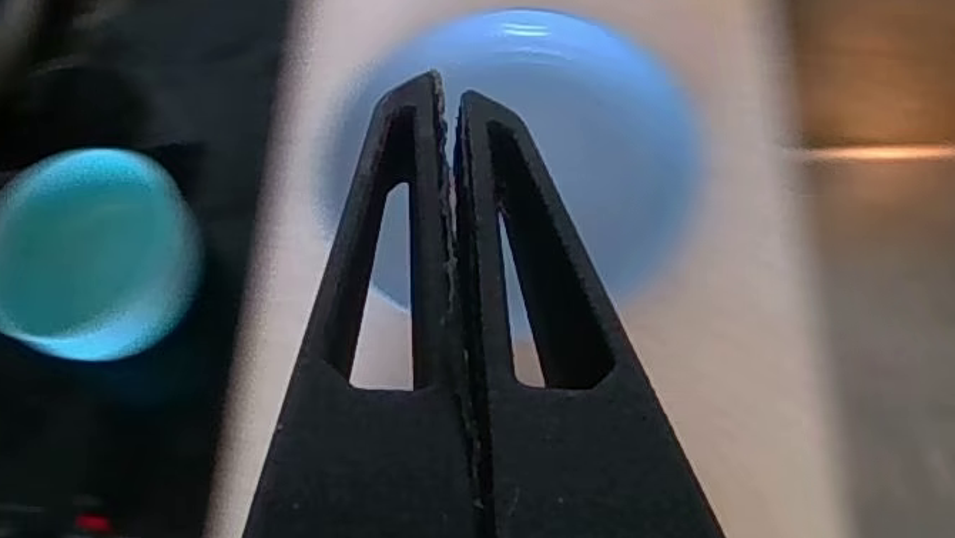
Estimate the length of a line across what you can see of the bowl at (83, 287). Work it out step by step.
True size ≈ 12.1 cm
Endpoints: (83, 149), (83, 364)
Apparent size = 364 - 149 = 215 px
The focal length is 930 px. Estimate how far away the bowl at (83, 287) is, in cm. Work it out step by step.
Distance from the camera = focal length · true size / apparent size = 930 · 12.1 / 215 = 52.3 cm
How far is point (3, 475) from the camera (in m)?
0.499
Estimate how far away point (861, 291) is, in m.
0.660
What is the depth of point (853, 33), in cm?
60.3
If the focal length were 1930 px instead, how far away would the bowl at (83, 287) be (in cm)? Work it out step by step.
Distance from the camera = focal length · true size / apparent size = 1930 · 12.1 / 215 = 108.6 cm
